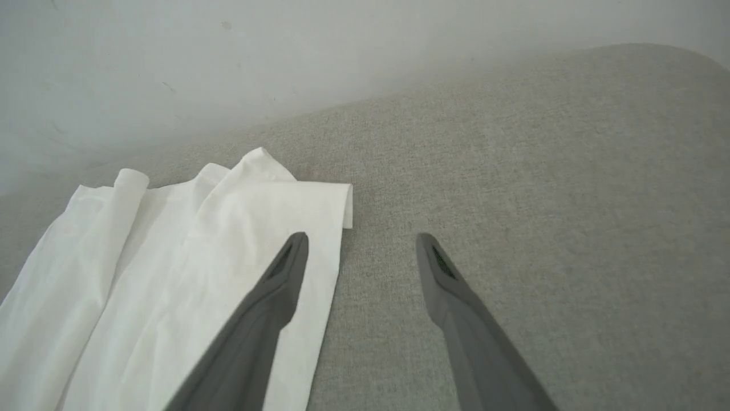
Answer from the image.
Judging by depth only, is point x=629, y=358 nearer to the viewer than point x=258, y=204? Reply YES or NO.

YES

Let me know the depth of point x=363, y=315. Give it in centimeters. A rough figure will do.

18cm

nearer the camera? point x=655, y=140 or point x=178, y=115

point x=655, y=140

